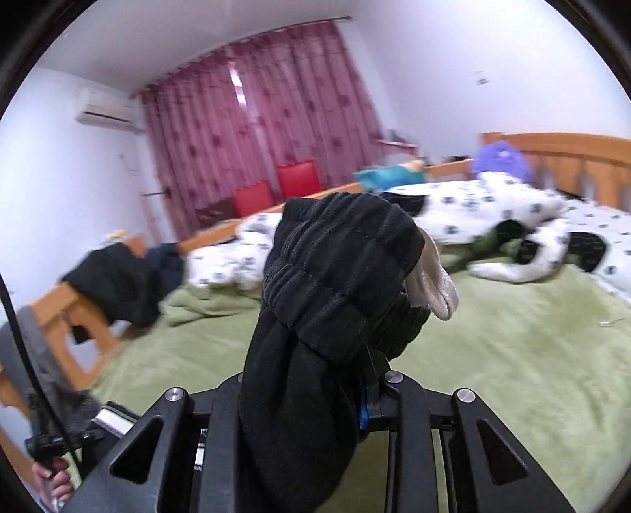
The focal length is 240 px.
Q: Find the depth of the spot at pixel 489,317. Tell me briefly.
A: It's roughly 0.420 m from the lens.
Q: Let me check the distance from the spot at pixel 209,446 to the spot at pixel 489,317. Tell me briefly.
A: My estimate is 0.544 m.
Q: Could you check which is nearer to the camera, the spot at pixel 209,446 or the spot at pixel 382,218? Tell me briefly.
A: The spot at pixel 209,446 is nearer.
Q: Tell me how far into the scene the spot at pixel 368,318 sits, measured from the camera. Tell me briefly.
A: 0.073 m, roughly.
